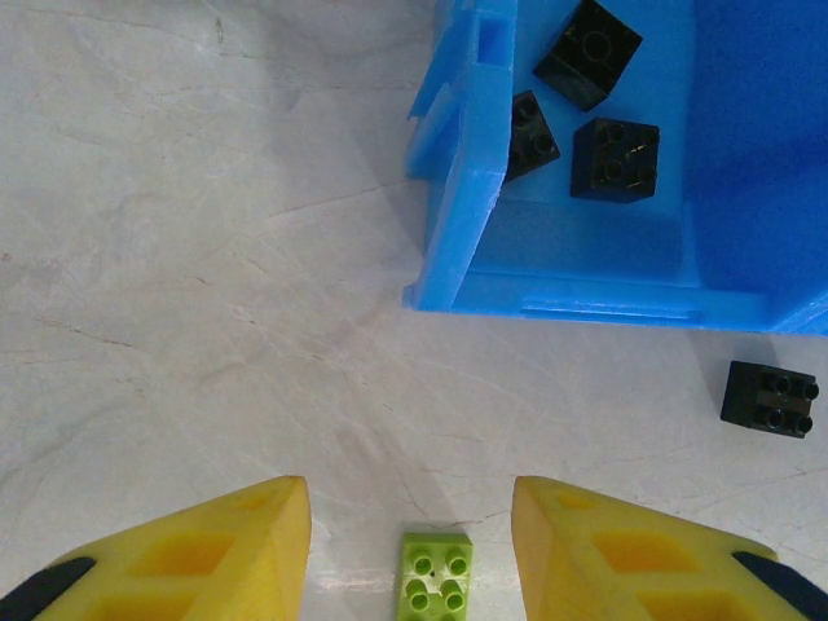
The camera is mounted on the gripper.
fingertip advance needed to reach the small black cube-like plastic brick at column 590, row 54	17.9cm.
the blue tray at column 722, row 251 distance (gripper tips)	20.0cm.
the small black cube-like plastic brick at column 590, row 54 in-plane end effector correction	8.0cm to the right / 7.7cm up.
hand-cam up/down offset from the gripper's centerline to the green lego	12.7cm down.
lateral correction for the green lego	Right.
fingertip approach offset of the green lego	8.6cm.
